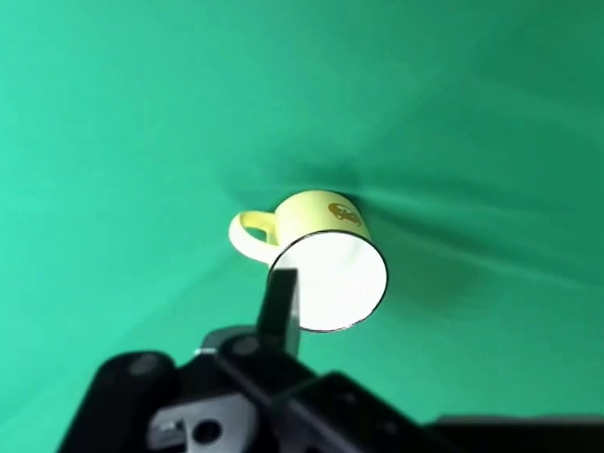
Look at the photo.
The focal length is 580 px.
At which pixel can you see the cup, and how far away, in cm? (x=319, y=213), 45.7 cm
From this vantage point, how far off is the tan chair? I don't see any tan chair in this image.
